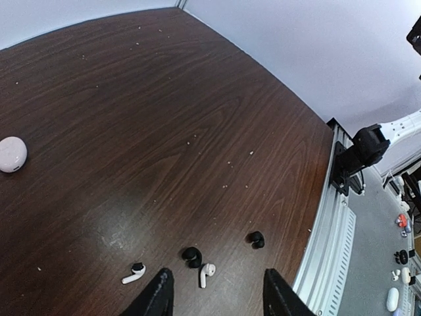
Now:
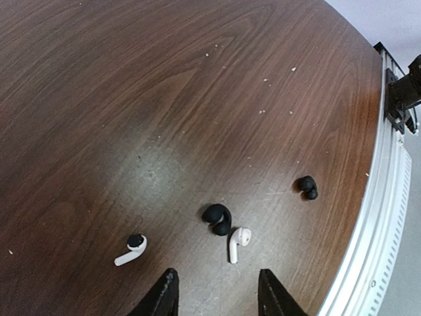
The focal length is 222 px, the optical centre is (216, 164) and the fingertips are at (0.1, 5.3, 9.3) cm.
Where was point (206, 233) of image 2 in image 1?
[184, 266]
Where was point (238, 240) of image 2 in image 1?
[206, 271]
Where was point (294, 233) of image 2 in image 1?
[247, 270]
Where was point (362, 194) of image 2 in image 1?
[304, 245]
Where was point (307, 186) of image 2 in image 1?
[256, 238]
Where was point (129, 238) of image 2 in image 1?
[134, 265]
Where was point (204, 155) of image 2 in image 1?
[184, 215]
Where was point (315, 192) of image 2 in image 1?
[262, 243]
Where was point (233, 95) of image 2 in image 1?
[205, 174]
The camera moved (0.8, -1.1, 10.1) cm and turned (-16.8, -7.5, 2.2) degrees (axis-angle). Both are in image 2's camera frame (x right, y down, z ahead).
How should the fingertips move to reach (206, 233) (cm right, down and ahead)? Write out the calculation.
Match in image 1: (184, 266)
Lens distortion: too large to triangulate
Estimated depth ≈ 18.2 cm
Right of the camera = (x − centre x) × depth / focal length = (206 − 216) × 18.2 / 222 = -0.8 cm
Down from the camera = (y − centre y) × depth / focal length = (233 − 164) × 18.2 / 222 = 5.7 cm
From the fingertips = (right, down, depth) − fingertips = (-0.8, 5.7, 18.2) − (0.1, 5.3, 9.3) = (-0.9, 0.4, 8.9) cm
Between the fingers? no
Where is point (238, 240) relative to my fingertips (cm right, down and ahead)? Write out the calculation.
Match in image 1: (206, 271)
Lens distortion: too large to triangulate
Estimated depth ≈ 17.9 cm
Right of the camera ≈ 1.9 cm
Down from the camera ≈ 6.4 cm
From the fingertips = (right, down, depth) − fingertips = (1.9, 6.4, 17.9) − (0.1, 5.3, 9.3) = (1.8, 1.1, 8.6) cm
Between the fingers? no
